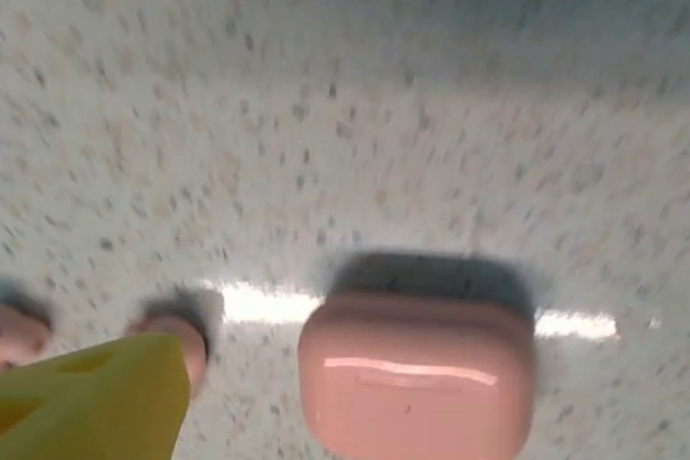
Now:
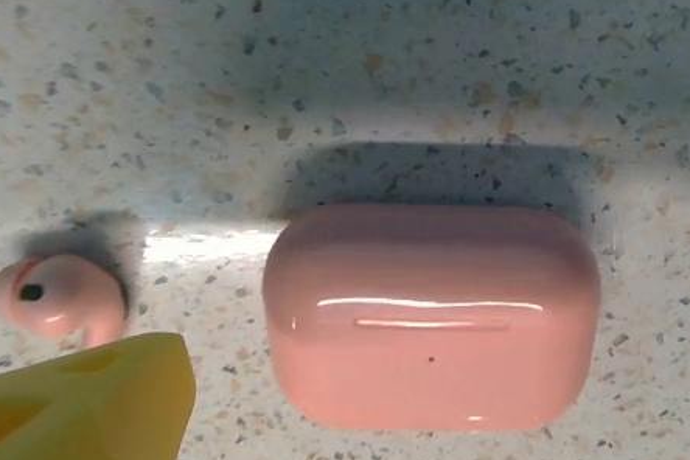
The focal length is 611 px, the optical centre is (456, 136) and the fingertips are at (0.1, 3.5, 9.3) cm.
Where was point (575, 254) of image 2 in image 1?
[515, 338]
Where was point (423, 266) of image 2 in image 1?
[405, 341]
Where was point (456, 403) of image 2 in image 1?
[427, 444]
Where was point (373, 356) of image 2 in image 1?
[369, 404]
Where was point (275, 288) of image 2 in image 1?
[306, 350]
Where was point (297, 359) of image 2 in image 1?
[318, 404]
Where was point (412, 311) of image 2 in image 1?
[396, 373]
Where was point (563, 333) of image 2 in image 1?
[504, 397]
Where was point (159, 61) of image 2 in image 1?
[241, 188]
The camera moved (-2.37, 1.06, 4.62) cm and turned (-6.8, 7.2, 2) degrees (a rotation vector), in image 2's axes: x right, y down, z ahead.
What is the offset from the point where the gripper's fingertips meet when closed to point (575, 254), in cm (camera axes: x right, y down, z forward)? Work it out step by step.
Same point in image 1: (515, 338)
Lens distortion: small
Corrected for the turn = (515, 338) rotated by (6.8, -7.2, -2) degrees = (443, 259)
Parallax in x = 443 − 575 = -132 px
Pixels from centre = 443 − 456 = -13 px
Depth = (focal length × move right − pixels from centre × move ahead) ÷ parallax = (611 × (-2.37) − (-13) × 4.62) ÷ (-132) = (-1448.07 − (-60.06)) ÷ (-132) = -1388.01 ÷ (-132) = 10.5 cm
Right of the camera = (x − centre x) × depth ÷ focal length = (575 − 456) × 10.5 ÷ 611 = 2.0 cm
Down from the camera = (y − centre y) × depth ÷ focal length = (254 − 136) × 10.5 ÷ 611 = 2.0 cm
From the fingertips = (right, down, depth) − fingertips = (2.0, 2.0, 10.5) − (0.1, 3.5, 9.3) = (1.9, -1.5, 1.2) cm
Between the fingers? no
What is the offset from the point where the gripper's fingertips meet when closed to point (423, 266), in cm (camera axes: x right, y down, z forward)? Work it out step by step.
Same point in image 1: (405, 341)
Lens distortion: small
Corrected for the turn = (405, 341) rotated by (6.8, -7.2, -2) degrees = (335, 269)
Parallax in x = 335 − 423 = -88 px
Pixels from centre = 335 − 456 = -121 px
Depth = (focal length × move right − pixels from centre × move ahead) ÷ parallax = (611 × (-2.37) − (-121) × 4.62) ÷ (-88) = (-1448.07 − (-559.02)) ÷ (-88) = -889.05 ÷ (-88) = 10.1 cm
Right of the camera = (x − centre x) × depth ÷ focal length = (423 − 456) × 10.1 ÷ 611 = -0.5 cm
Down from the camera = (y − centre y) × depth ÷ focal length = (266 − 136) × 10.1 ÷ 611 = 2.1 cm
From the fingertips = (right, down, depth) − fingertips = (-0.5, 2.1, 10.1) − (0.1, 3.5, 9.3) = (-0.6, -1.4, 0.8) cm
Between the fingers? maybe
